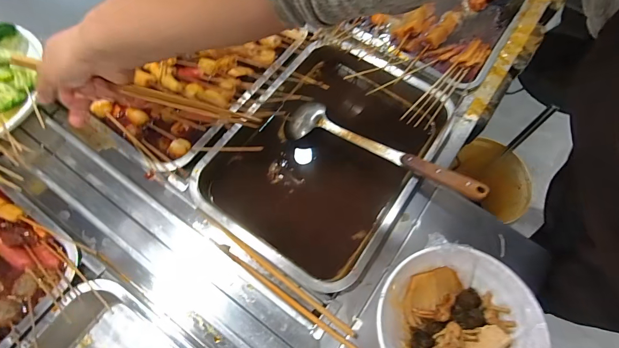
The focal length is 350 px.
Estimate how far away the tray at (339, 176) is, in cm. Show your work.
Edge pixels: (422, 82), (281, 269)
True size ≈ 40.7 cm
Apparent size = √((422 - 281)² + (269 - 82)²) = 234 px
Depth = focal length · true size / apparent size = 350 · 40.7 / 234 = 60.9 cm
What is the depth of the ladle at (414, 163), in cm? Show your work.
Edge pixels: (284, 121), (487, 187)
True size ≈ 34.2 cm
Apparent size = √((487 - 284)² + (187 - 121)²) = 213 px
Depth = focal length · true size / apparent size = 350 · 34.2 / 213 = 56.2 cm
